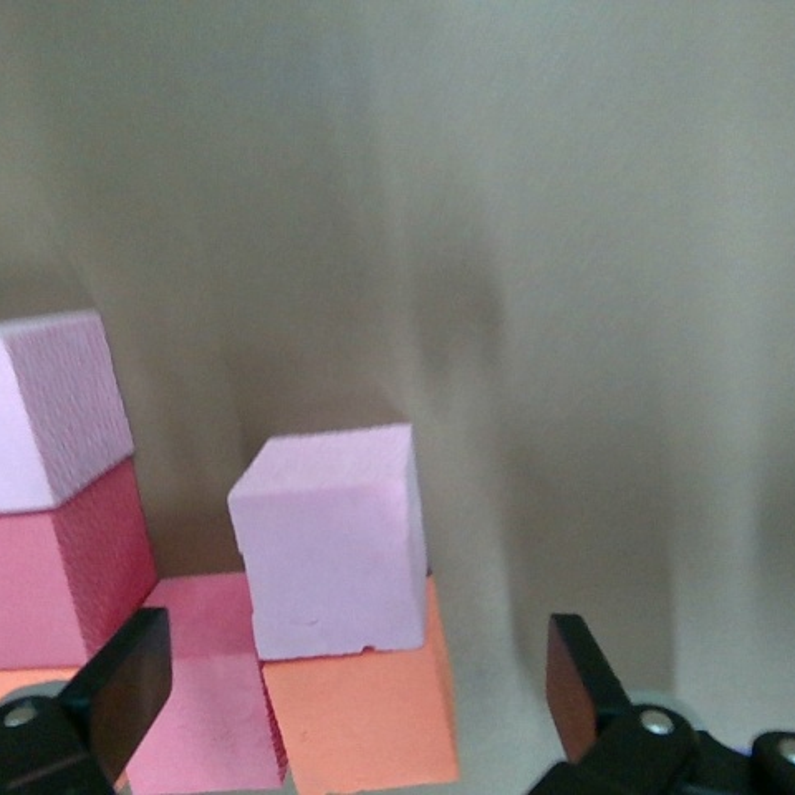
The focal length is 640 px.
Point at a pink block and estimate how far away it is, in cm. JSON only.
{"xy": [323, 505], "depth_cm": 20.5}
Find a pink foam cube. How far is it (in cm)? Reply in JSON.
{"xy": [10, 588], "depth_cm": 21.9}
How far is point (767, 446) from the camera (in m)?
0.253
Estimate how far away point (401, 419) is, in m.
0.258
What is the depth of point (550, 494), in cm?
26.3
